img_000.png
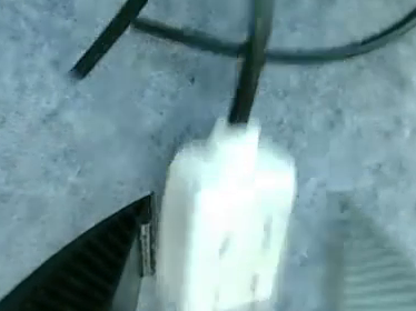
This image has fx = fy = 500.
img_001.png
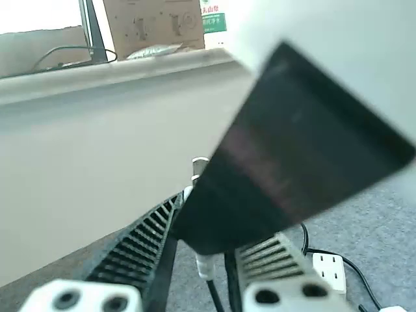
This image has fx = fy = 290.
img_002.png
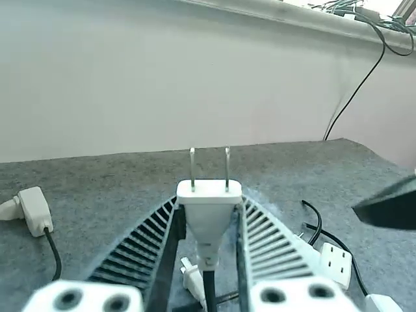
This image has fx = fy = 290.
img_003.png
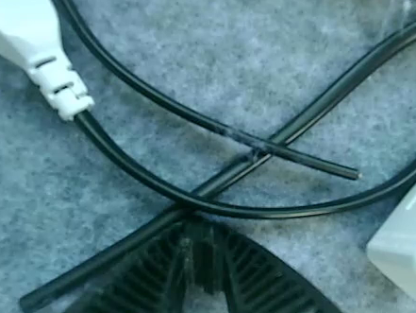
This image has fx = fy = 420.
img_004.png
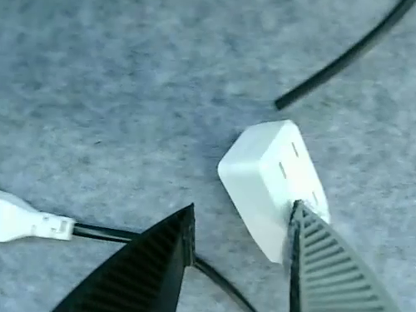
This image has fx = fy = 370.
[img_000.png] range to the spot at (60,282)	92 millimetres
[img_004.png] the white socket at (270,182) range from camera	120 millimetres
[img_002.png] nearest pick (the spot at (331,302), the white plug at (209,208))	the spot at (331,302)
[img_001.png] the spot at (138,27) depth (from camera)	454 millimetres
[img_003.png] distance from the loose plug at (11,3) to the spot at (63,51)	15 millimetres
